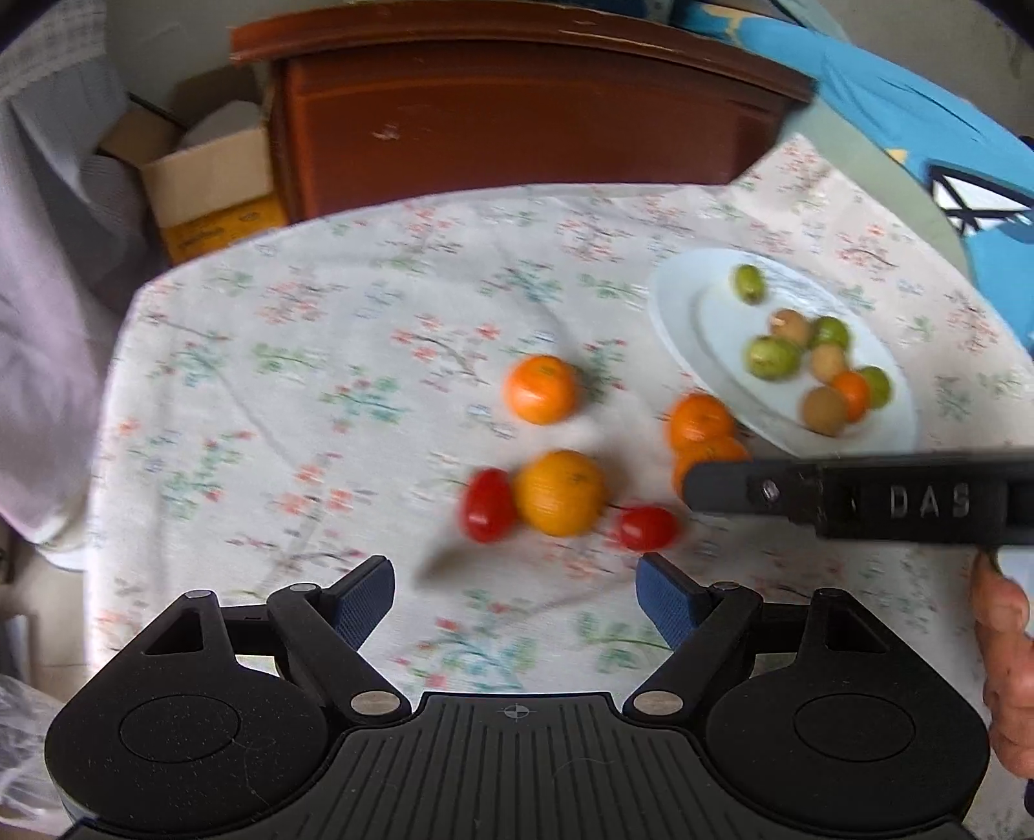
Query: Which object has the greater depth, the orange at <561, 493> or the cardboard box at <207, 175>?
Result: The cardboard box, by depth.
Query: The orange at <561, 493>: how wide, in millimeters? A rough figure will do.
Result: Around 36 mm, I'd say.
